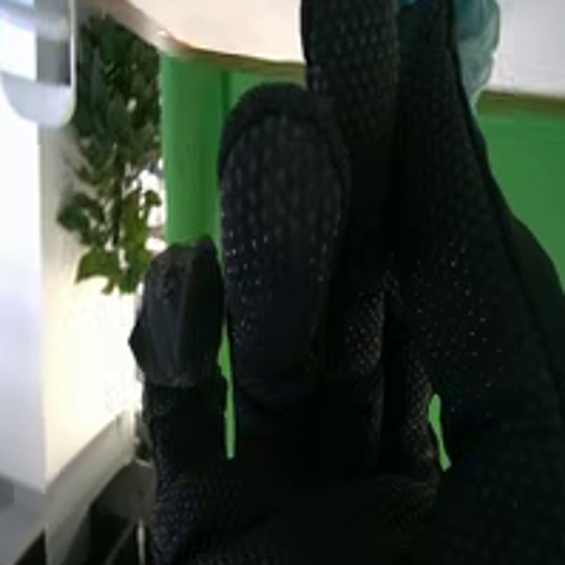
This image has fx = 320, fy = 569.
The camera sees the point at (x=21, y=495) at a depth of 237.7 cm.
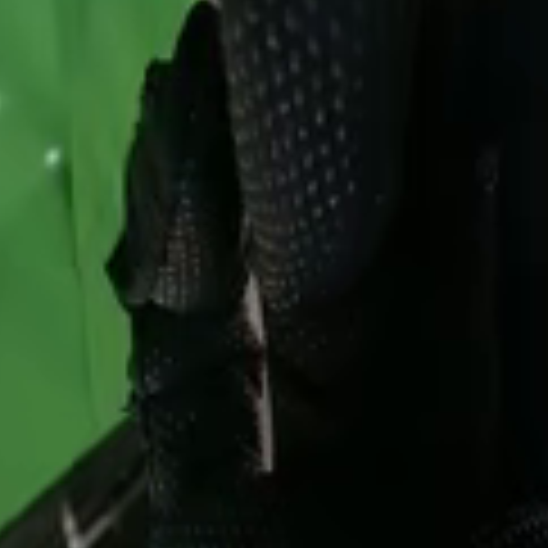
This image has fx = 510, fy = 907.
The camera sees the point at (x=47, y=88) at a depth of 121.1 cm.
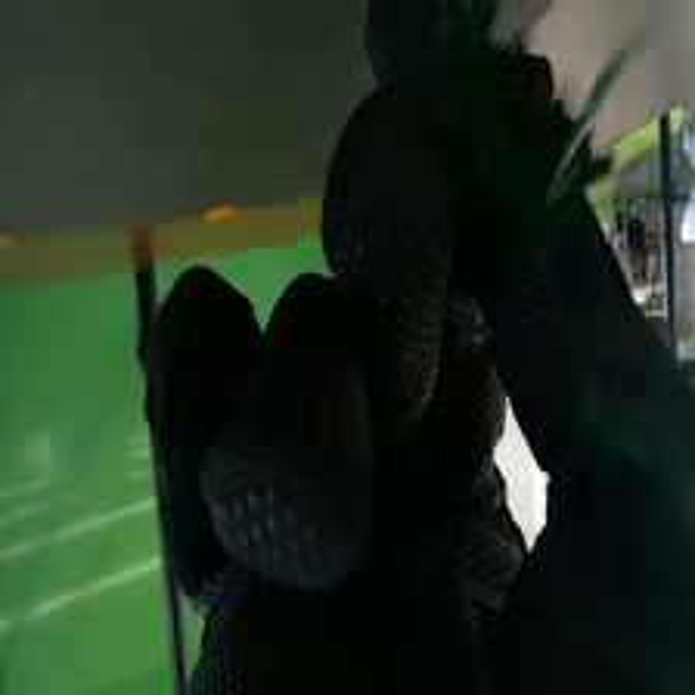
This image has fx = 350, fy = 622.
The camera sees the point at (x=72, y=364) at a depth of 86.1 cm.
